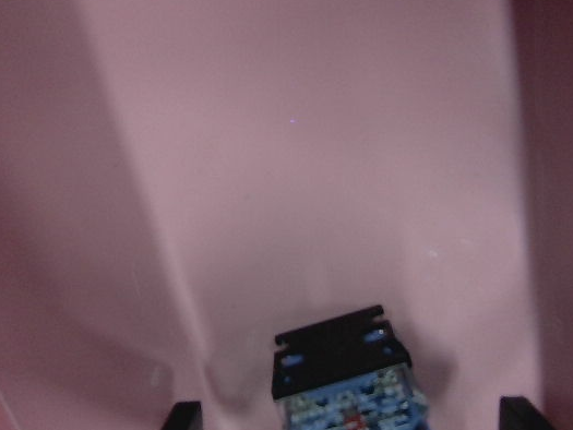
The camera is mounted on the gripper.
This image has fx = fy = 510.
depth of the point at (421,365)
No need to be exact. 6 inches
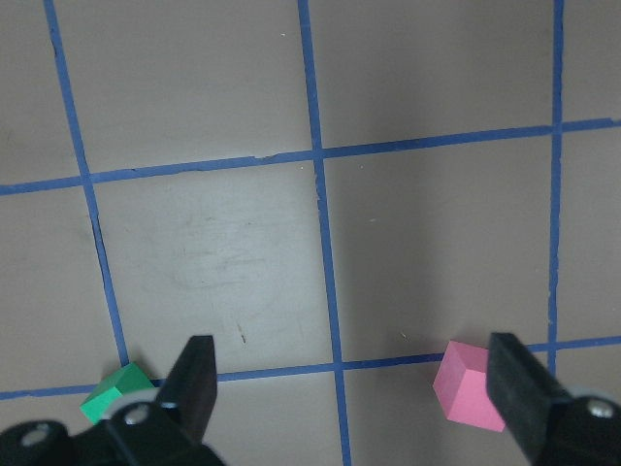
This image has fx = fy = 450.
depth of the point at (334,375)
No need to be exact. 20 inches
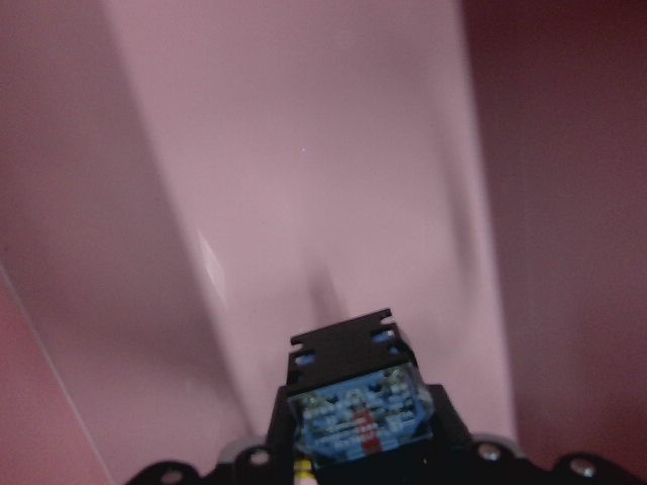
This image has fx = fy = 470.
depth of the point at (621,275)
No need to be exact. 6 inches
